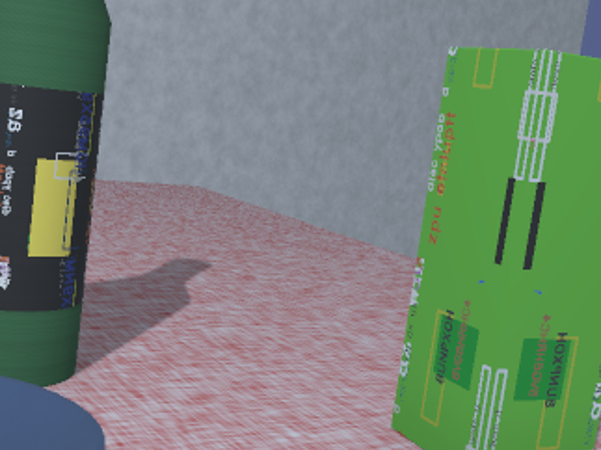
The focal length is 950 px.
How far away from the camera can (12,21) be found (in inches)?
17.36

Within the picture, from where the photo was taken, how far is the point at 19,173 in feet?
1.483

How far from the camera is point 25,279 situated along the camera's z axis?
0.462 m

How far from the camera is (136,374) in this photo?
52.0cm

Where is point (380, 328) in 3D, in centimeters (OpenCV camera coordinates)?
(5.9, 7.6, 70.8)

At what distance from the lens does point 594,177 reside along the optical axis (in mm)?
431

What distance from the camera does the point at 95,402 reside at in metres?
0.468

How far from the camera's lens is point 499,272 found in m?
0.425

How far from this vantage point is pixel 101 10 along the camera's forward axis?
46.9 centimetres

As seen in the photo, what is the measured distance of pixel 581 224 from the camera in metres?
0.433
